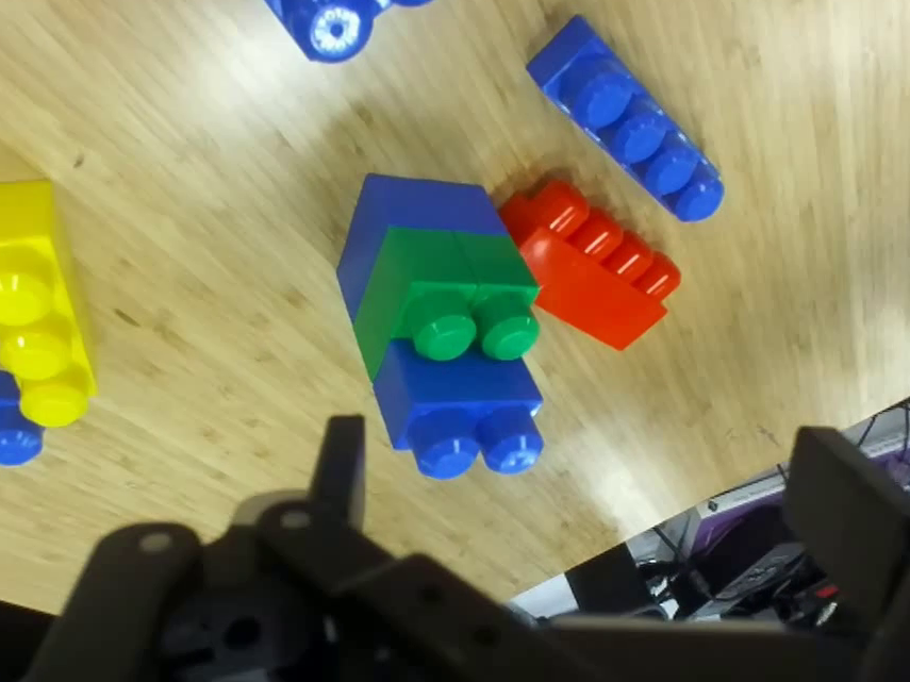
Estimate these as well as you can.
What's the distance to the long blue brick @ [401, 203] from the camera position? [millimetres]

It's 358 mm away.

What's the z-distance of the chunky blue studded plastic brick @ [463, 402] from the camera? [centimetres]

Looks like 32.9 cm.

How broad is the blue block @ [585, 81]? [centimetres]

Looks like 3.1 cm.

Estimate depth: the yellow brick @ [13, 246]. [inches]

About 11.6 in.

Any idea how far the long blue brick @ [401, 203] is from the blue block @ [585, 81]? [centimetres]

Estimated: 9.6 cm.

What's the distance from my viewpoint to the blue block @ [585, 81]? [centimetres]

32.4 cm.

